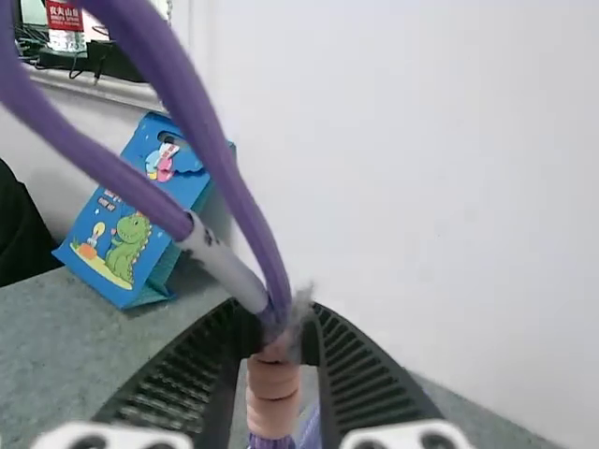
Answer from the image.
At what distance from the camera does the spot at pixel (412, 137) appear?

0.453 metres

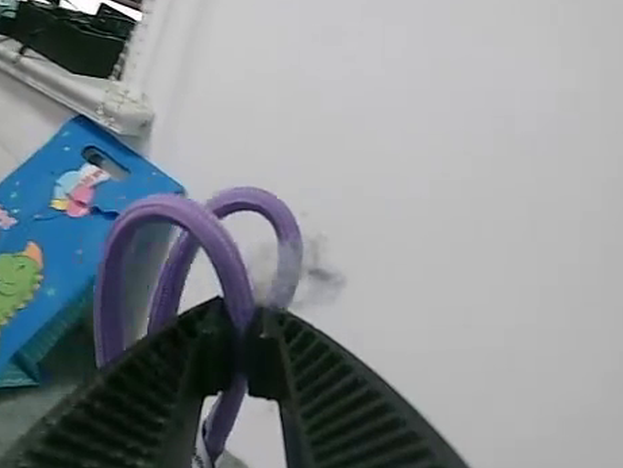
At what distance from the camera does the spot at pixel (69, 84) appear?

0.686 metres

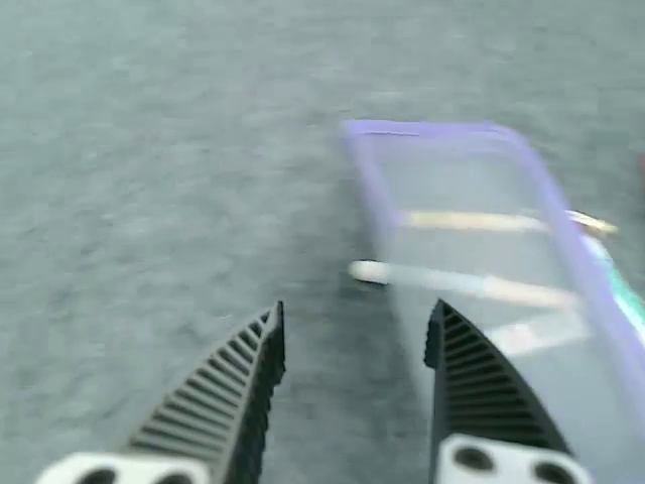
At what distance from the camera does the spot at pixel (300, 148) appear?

0.287 metres

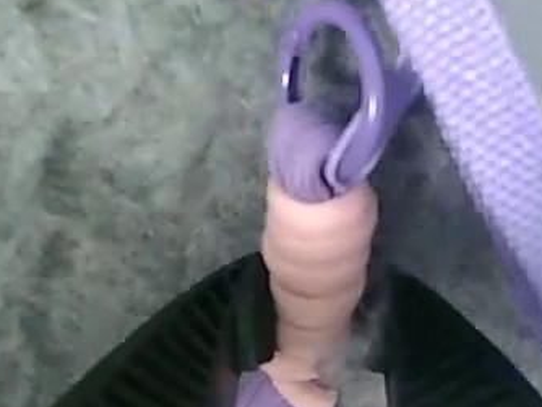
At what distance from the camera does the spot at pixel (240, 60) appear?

0.113 metres

